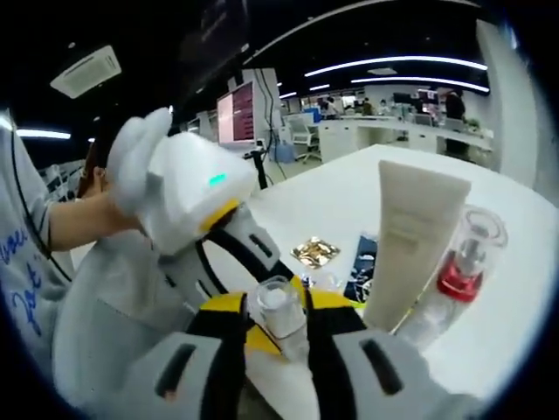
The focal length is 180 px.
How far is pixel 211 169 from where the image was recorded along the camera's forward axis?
8.1 centimetres

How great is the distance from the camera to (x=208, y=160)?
82 mm

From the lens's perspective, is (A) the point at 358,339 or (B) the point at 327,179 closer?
(A) the point at 358,339

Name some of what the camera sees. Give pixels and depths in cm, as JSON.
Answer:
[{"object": "cream tube", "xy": [410, 240], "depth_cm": 9.2}]

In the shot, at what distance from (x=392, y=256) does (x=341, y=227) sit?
25.2 cm

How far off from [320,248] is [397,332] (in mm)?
230

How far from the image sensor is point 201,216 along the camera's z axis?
0.254 ft

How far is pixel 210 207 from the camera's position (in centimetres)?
7.9

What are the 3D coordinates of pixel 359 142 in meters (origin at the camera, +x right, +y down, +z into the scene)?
(1.187, -0.973, 2.370)

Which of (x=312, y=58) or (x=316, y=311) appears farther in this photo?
(x=312, y=58)

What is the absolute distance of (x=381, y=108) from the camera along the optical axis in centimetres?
393.3

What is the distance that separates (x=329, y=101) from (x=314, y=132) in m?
2.144

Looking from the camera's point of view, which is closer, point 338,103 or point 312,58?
point 312,58

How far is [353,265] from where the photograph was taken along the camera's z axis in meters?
0.260

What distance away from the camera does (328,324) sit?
0.064m

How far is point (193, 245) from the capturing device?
12.2 centimetres

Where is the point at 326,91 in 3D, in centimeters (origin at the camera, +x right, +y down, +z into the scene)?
(144.7, -351.8, 456.4)

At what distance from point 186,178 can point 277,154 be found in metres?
3.687
